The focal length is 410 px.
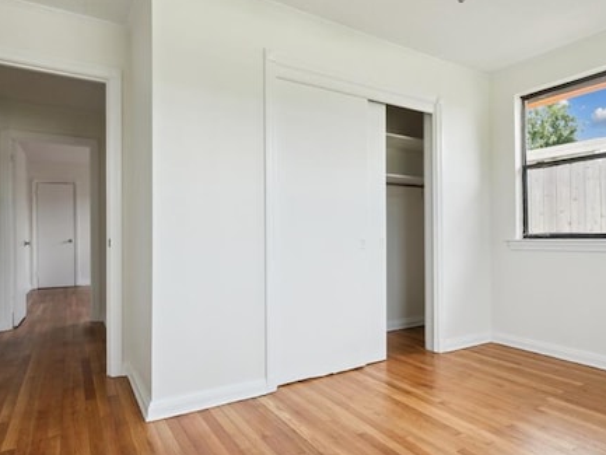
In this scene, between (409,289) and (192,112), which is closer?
(192,112)

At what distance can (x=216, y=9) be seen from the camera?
2.45 metres

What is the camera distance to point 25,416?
219cm

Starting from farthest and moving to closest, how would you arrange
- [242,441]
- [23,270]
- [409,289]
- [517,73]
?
[23,270] → [409,289] → [517,73] → [242,441]

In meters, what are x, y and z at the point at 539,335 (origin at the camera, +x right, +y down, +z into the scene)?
(1.98, 0.90, 3.36)

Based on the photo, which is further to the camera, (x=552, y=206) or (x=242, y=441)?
(x=552, y=206)

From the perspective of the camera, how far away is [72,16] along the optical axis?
2.78 m

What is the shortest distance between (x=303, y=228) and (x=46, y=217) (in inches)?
291

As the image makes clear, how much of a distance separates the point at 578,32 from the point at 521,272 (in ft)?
6.17

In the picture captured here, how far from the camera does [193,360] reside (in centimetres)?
228

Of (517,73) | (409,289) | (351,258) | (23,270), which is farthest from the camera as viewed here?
(23,270)

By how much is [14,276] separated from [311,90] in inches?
149

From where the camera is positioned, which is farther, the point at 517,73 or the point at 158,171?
the point at 517,73

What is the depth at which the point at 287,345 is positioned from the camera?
8.78 ft

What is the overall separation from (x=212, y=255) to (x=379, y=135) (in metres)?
1.64

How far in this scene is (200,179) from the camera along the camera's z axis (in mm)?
2344

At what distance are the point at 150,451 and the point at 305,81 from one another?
7.58 ft

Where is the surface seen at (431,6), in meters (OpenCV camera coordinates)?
(0.83, -1.42, 2.70)

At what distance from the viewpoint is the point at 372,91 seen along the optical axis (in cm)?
311

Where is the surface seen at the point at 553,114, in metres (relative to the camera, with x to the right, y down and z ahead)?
(2.09, -0.94, 3.43)

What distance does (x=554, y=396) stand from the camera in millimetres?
2409

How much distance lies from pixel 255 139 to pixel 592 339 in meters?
2.87

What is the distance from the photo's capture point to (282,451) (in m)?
1.80
